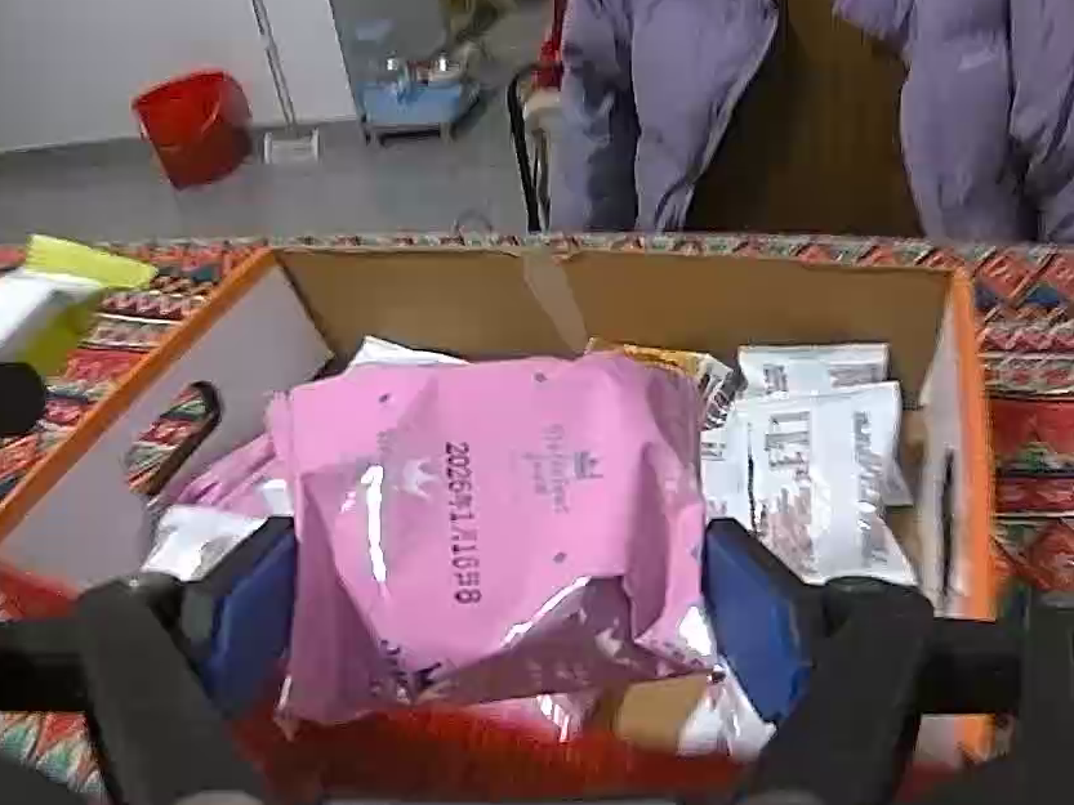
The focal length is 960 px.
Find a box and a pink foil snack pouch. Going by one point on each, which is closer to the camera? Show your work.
Box: pixel (289, 313), depth ≈ 47.5 cm
Pink foil snack pouch: pixel (497, 522), depth ≈ 13.3 cm
Comparison: 13.3 < 47.5
Closer to the camera: pink foil snack pouch
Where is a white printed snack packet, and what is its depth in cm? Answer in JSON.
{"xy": [775, 371], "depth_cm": 37.9}
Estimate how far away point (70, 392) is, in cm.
52.0
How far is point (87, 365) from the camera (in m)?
0.54
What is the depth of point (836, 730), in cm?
6.7
